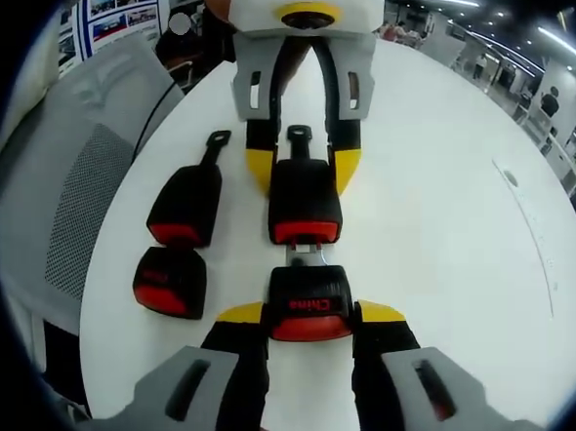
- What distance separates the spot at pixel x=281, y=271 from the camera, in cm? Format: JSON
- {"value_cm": 12.9}
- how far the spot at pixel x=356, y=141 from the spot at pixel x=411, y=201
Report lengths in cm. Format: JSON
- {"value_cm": 10.1}
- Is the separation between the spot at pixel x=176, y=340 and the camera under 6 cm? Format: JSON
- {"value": false}
